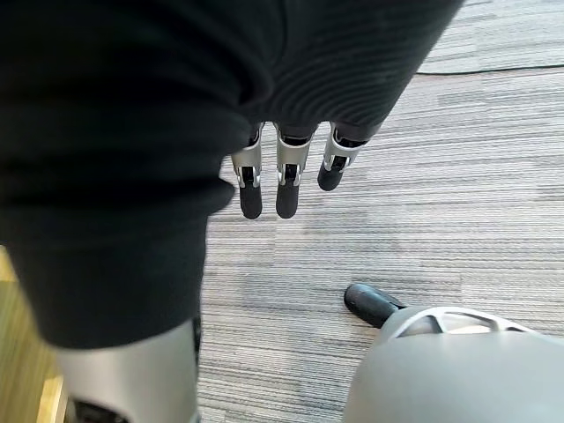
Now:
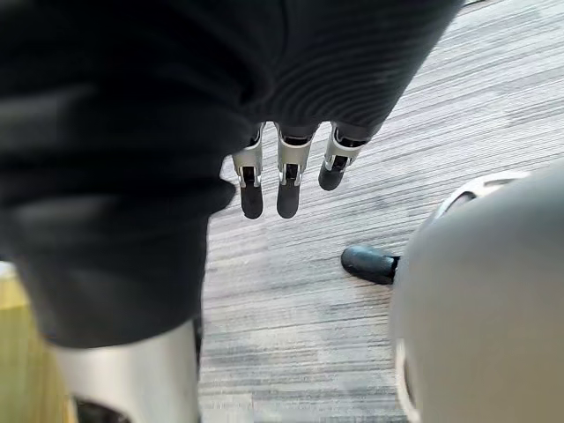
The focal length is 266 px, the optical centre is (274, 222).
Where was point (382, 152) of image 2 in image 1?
[407, 196]
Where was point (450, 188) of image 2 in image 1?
[468, 248]
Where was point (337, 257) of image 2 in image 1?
[341, 291]
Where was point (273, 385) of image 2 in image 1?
[249, 407]
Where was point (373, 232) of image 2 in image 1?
[382, 273]
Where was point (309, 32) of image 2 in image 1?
on the gripper
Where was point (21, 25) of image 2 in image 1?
on the gripper
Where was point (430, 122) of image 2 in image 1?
[461, 176]
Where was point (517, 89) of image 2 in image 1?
[552, 165]
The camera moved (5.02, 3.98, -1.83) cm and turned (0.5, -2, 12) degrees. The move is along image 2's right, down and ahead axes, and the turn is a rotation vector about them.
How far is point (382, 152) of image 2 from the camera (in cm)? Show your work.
In image 1: (407, 196)
Lens distortion: small
Without the rotation = (407, 196) rotated by (-0.5, 2, -12) degrees = (410, 169)
Parallax in x = 410 − 382 = 28 px
Pixels from centre = 410 − 274 = 136 px
Depth = (focal length × move right − pixels from centre × move ahead) ÷ parallax = (266 × 5.02 − 136 × (-1.83)) ÷ 28 = (1335.32 − (-248.88)) ÷ 28 = 1584.2 ÷ 28 = 56.6 cm
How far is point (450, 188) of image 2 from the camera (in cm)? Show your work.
In image 1: (468, 248)
Lens distortion: small
Without the rotation = (468, 248) rotated by (-0.5, 2, -12) degrees = (484, 208)
Parallax in x = 484 − 450 = 34 px
Pixels from centre = 484 − 274 = 210 px
Depth = (focal length × move right − pixels from centre × move ahead) ÷ parallax = (266 × 5.02 − 210 × (-1.83)) ÷ 34 = (1335.32 − (-384.3)) ÷ 34 = 1719.62 ÷ 34 = 50.6 cm
